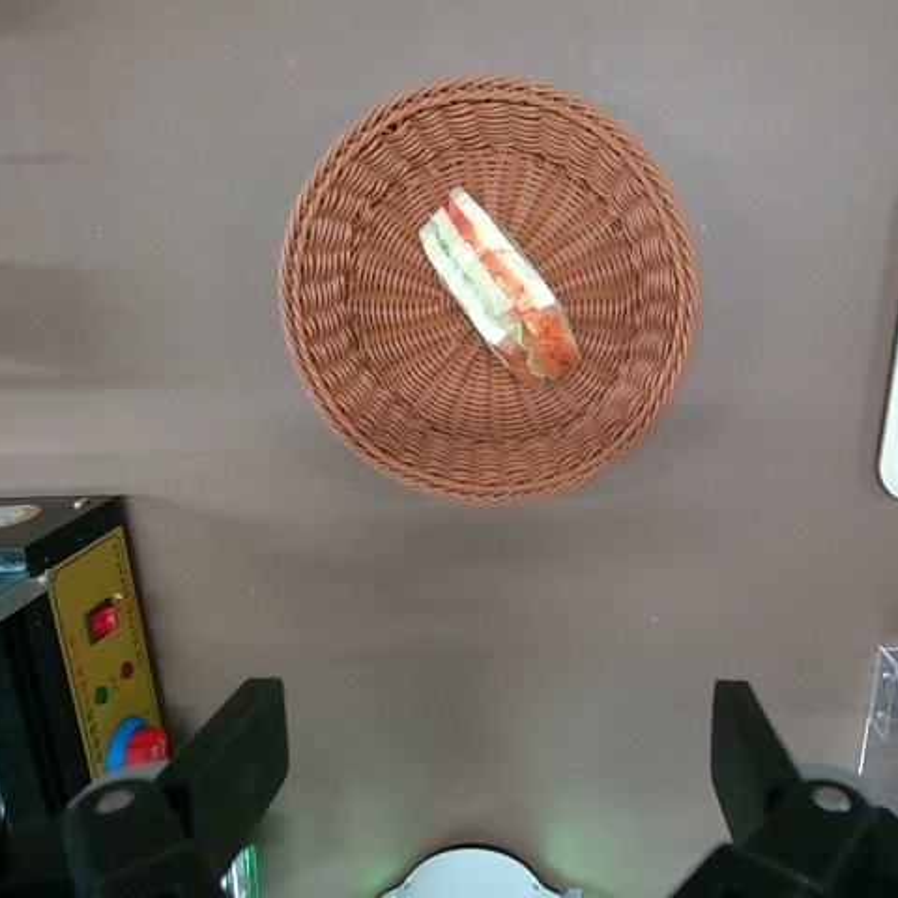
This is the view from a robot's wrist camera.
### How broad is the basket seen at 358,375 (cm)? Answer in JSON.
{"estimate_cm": 28.9}

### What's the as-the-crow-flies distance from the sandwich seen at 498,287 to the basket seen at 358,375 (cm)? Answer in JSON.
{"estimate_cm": 15.8}

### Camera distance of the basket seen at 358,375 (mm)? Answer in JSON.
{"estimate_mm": 549}

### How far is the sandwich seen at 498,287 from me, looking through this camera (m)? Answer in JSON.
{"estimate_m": 0.448}

